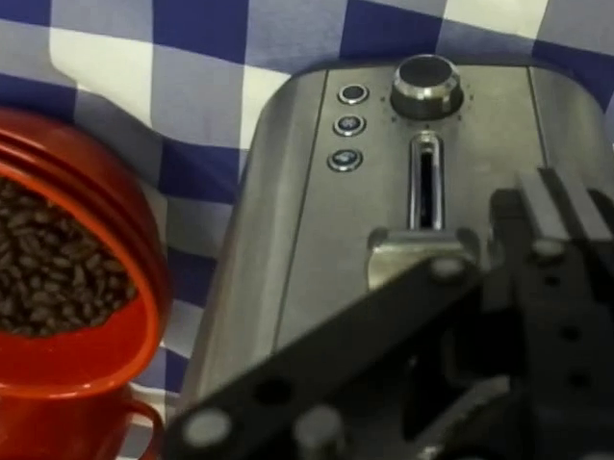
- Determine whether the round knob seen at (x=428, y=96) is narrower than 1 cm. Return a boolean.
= false
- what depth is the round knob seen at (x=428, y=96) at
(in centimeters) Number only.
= 24
